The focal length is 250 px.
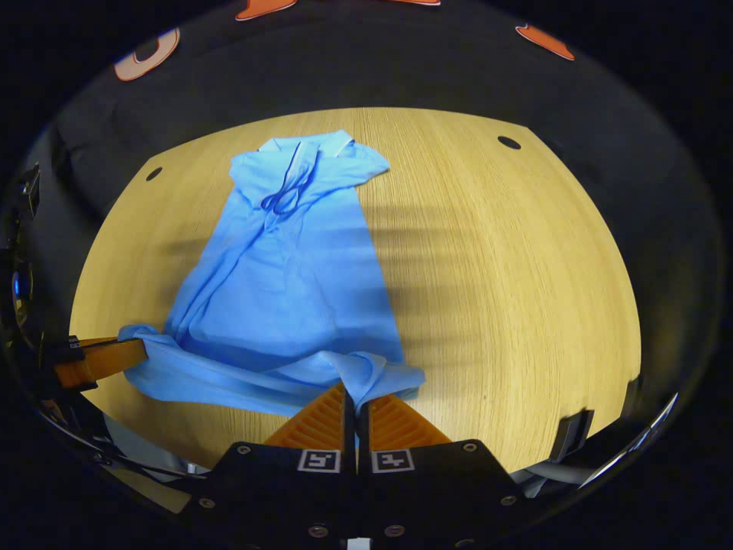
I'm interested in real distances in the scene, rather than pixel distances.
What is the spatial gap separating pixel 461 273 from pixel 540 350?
131 mm

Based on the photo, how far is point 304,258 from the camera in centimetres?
25.1

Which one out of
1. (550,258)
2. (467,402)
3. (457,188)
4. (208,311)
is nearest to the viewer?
(467,402)

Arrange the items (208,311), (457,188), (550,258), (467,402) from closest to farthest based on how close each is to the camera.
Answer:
1. (467,402)
2. (208,311)
3. (550,258)
4. (457,188)

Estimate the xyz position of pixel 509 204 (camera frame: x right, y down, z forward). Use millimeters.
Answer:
(208, -116, 298)

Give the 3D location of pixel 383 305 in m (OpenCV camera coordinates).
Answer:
(0.016, 0.033, 0.227)

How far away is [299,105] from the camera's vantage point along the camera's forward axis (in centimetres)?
43.5

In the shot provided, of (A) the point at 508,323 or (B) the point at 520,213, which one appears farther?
(B) the point at 520,213

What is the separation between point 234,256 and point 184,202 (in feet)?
0.734

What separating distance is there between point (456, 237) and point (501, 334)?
0.132 meters

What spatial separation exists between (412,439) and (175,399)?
0.782 feet

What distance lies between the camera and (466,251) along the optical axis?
0.845 feet

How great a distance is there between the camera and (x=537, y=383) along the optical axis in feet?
0.600

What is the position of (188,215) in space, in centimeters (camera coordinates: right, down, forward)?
(-28.0, -11.0, 30.5)

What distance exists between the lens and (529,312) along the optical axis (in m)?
0.220

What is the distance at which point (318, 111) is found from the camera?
1.521ft

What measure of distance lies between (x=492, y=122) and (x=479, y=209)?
0.404 metres

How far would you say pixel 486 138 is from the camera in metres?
0.394

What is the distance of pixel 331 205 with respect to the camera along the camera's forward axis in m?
0.291

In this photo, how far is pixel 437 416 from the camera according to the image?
7.01 inches

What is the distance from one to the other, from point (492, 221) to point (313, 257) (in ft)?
0.749

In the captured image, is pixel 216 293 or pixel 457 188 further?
pixel 457 188
